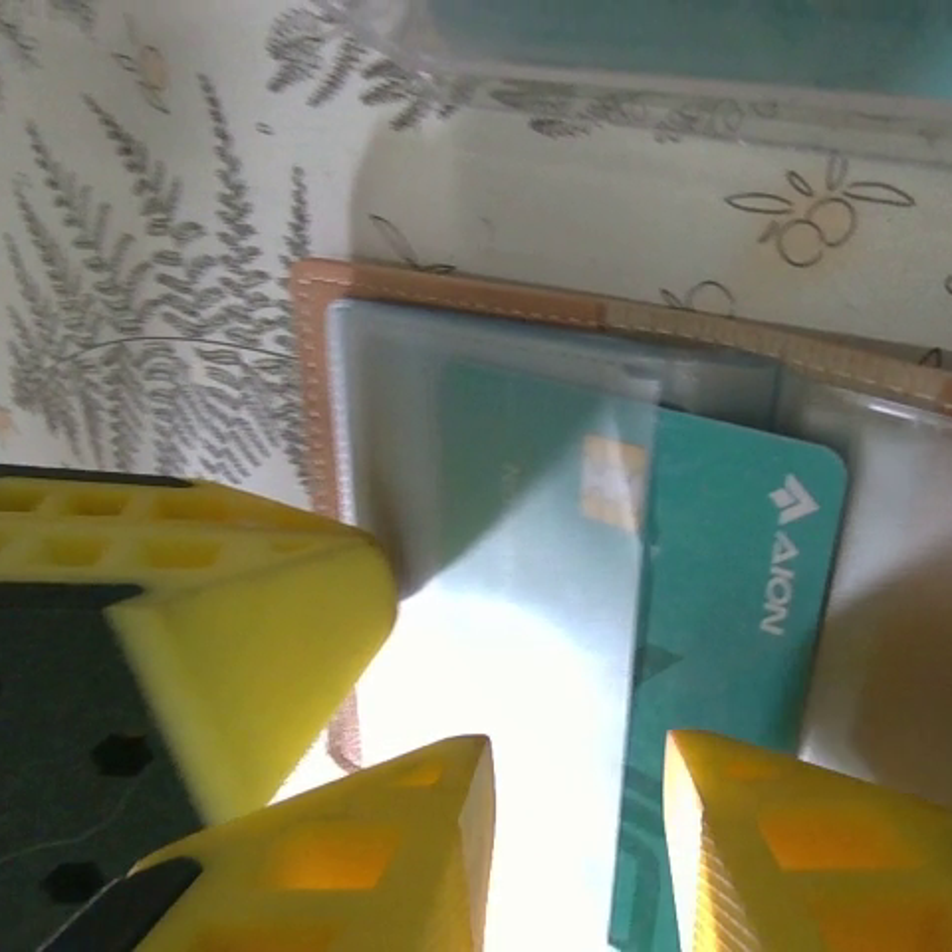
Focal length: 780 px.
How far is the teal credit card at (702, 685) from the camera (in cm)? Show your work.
Physical size ≈ 2.1 cm
Edges: (633, 679), (805, 695)
Size in pixels = √((805 - 633)² + (695 - 679)²) = 173 px
Depth = focal length × physical size / size in pixels = 780 × 2.1 / 173 = 9.5 cm
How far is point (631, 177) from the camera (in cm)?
9.4
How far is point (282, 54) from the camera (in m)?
0.122
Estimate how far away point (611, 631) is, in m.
0.099
